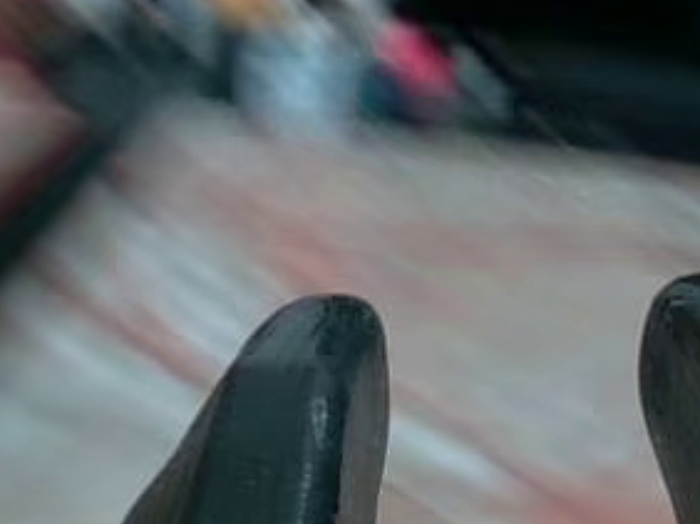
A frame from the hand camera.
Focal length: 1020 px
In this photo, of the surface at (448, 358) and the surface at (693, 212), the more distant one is the surface at (693, 212).
